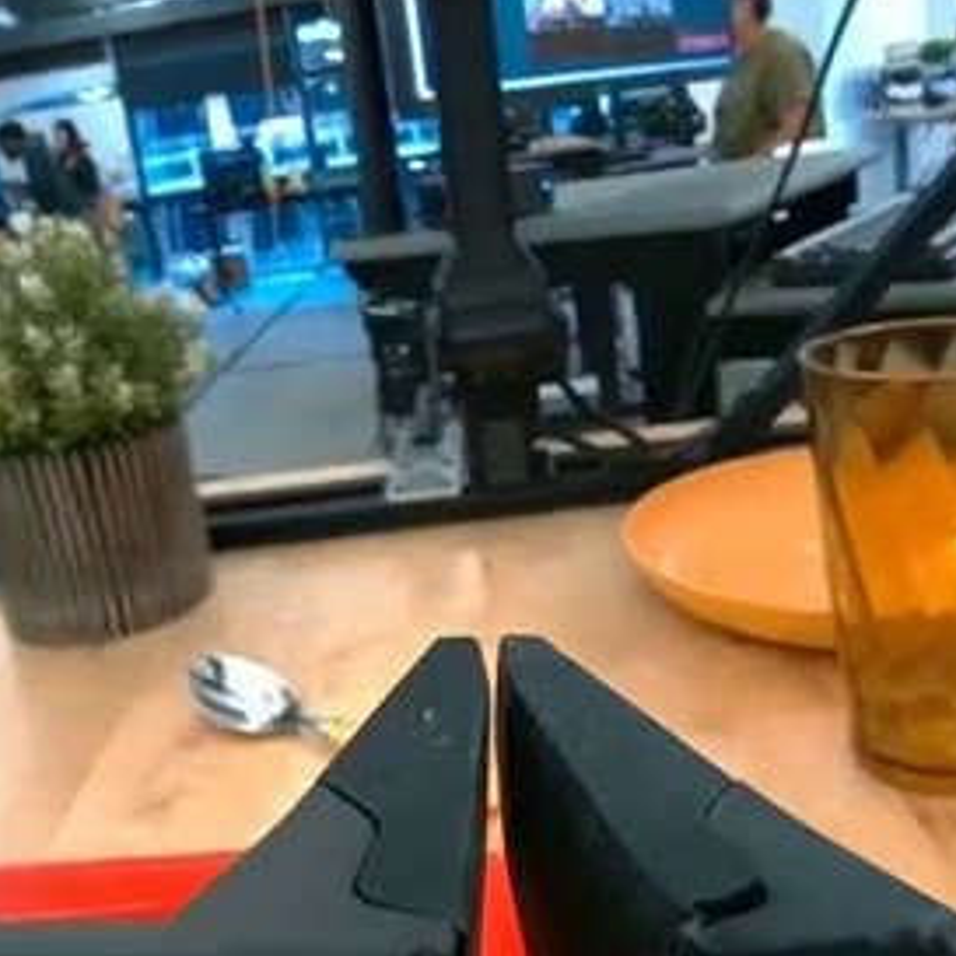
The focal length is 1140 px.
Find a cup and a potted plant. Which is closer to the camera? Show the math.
Cup: pixel (940, 393), depth ≈ 35.5 cm
Potted plant: pixel (61, 358), depth ≈ 60.1 cm
Depths: 35.5 < 60.1
Closer: cup
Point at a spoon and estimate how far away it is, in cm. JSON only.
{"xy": [250, 702], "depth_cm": 53.4}
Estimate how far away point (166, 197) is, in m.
5.699
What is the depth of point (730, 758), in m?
0.452
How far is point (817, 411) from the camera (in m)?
0.391
